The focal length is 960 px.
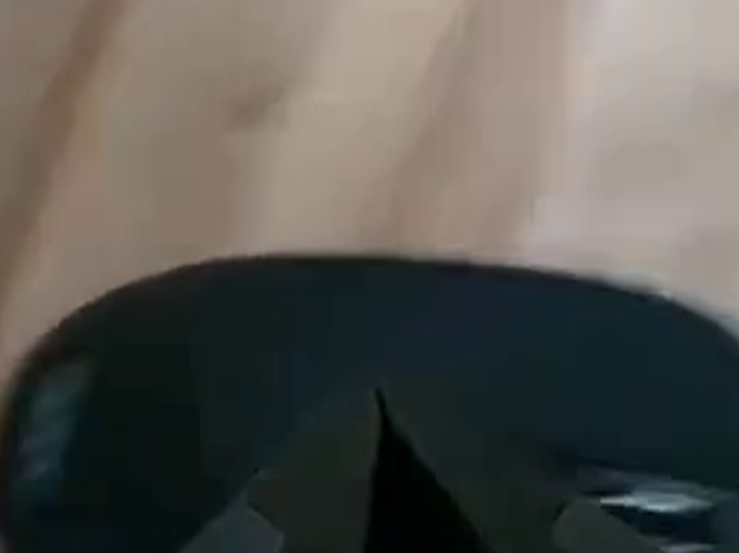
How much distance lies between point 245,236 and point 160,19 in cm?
5.9

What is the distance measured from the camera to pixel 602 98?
0.168 m

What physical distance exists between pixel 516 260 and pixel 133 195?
7.4 centimetres

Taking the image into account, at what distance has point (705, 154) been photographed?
16.0cm

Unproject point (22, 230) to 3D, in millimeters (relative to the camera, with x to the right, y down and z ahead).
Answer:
(-69, -9, 183)

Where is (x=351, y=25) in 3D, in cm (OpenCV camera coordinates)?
(-0.4, -4.9, 18.7)

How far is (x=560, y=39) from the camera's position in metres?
0.176

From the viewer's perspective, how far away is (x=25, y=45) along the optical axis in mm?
204

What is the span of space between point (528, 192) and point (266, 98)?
0.179 ft

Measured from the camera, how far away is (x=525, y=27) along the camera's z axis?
178 mm

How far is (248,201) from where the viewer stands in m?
0.175

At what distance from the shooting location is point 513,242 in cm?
16.1

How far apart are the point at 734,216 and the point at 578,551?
0.102m

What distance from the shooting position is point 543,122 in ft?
0.554

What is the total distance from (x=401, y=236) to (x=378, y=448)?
0.269ft

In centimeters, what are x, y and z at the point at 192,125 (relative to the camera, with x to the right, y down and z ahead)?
(-3.5, -3.0, 18.5)

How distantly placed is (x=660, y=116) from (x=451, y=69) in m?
0.038

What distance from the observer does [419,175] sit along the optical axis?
0.557 feet
